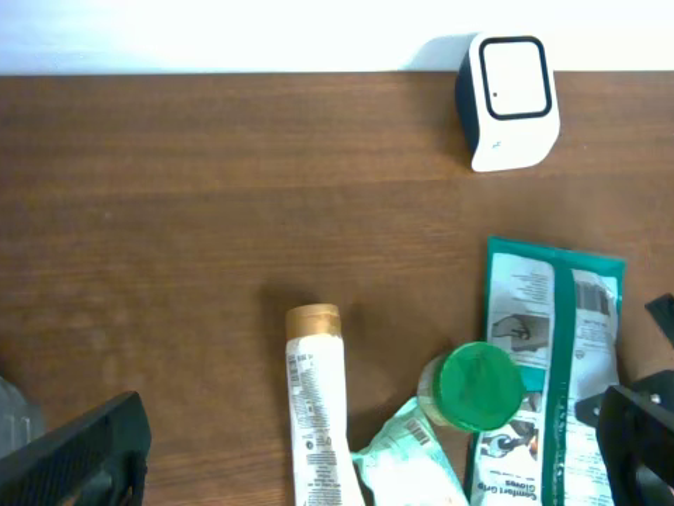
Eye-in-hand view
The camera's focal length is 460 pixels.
vertical gripper-frame offset to the tube @ (326, 485)?
1: down by 242 mm
2: up by 242 mm
1
How far does the hand need to go straight ahead to be even with the packet @ (553, 287)?
1: 337 mm
2: 649 mm
3: 175 mm
4: 91 mm
1
Is the tube @ (326, 485) to the gripper's left or to its right?
1: left
2: right
1
Question for the scene: gripper goes 72 mm ahead in its facing direction — is the tube @ (326, 485) still beyond it?
1: No
2: Yes
2
What left-right shift would put the TCP in line with the packet @ (553, 287)?
1: right by 182 mm
2: left by 182 mm
1
